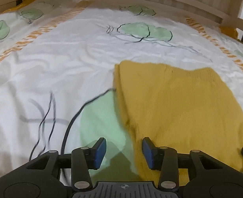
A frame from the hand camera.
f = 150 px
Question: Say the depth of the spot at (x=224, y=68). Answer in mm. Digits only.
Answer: 373

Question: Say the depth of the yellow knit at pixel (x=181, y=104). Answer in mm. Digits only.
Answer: 186

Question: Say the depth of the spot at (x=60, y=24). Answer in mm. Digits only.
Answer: 528

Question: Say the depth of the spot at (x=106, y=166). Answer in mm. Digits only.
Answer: 130

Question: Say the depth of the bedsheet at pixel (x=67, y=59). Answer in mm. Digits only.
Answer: 287

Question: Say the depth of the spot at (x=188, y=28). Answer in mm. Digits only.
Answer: 751

